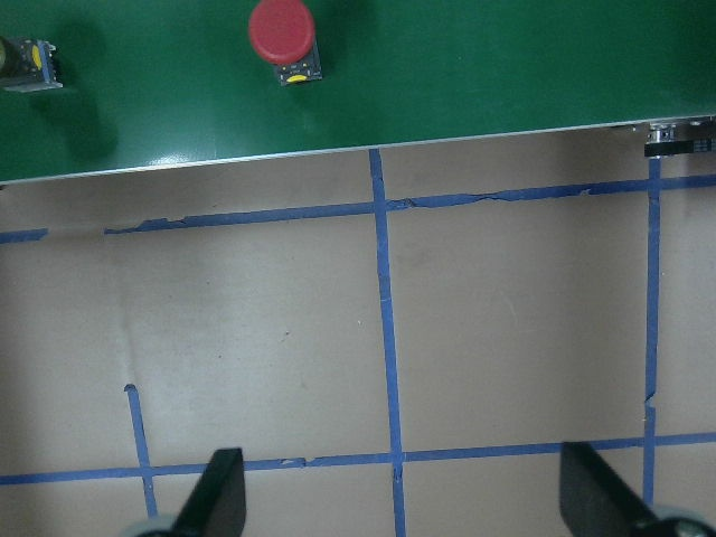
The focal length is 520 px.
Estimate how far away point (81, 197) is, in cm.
46.6
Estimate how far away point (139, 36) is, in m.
0.37
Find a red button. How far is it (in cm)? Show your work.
Position in the image: (282, 30)
Endpoints: (250, 32), (314, 32)
Span in the image = 314 - 250 = 64 px
Physical span ≈ 3.8 cm
Distance = focal length · physical span / span in the image = 520 · 3.8 / 64 = 30.9 cm
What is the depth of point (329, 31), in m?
0.37
